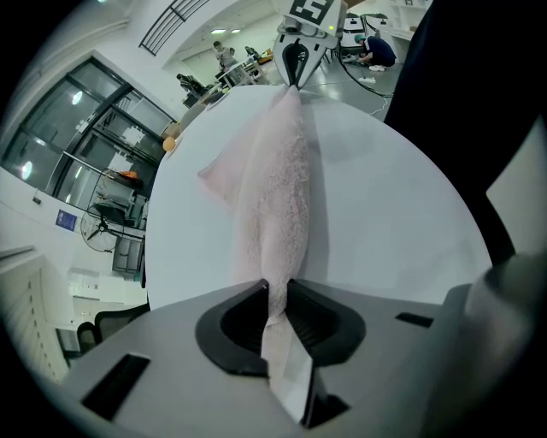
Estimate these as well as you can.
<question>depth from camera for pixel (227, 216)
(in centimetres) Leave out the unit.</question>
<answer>18.6</answer>
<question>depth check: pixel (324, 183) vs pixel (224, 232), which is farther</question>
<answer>pixel (224, 232)</answer>
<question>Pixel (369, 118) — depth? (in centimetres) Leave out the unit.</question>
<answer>13.9</answer>
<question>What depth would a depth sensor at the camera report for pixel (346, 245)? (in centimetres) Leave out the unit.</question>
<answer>11.3</answer>
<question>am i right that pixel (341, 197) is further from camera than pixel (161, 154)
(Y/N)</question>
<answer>N</answer>
